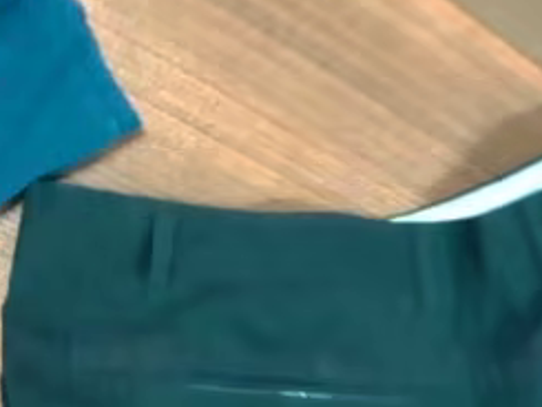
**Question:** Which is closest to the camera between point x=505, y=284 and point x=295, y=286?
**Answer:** Point x=295, y=286

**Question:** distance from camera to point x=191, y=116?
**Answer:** 38 cm

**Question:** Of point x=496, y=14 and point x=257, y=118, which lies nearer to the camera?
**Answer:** Point x=257, y=118

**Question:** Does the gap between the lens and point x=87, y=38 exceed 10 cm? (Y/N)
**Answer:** Y

